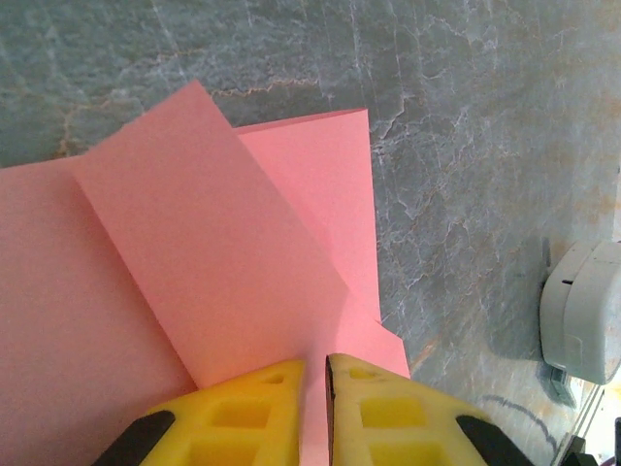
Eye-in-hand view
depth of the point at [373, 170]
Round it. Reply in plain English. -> The camera sees the point at [373, 170] at a depth of 0.12 m.
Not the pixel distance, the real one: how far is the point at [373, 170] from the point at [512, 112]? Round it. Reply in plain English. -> The point at [512, 112] lies at a distance from the point at [373, 170] of about 0.13 m.
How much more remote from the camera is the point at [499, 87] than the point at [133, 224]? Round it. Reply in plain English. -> The difference in camera distance, the point at [499, 87] minus the point at [133, 224], is 0.12 m.
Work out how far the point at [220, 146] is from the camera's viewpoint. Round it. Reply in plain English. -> From the lens, the point at [220, 146] is about 0.07 m away.
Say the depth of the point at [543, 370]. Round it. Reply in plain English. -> The camera depth at the point at [543, 370] is 0.30 m.
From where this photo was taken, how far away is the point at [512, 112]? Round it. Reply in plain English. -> The point at [512, 112] has a depth from the camera of 0.20 m.
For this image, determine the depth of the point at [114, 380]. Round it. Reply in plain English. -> Along the camera's viewing axis, the point at [114, 380] is 0.07 m out.
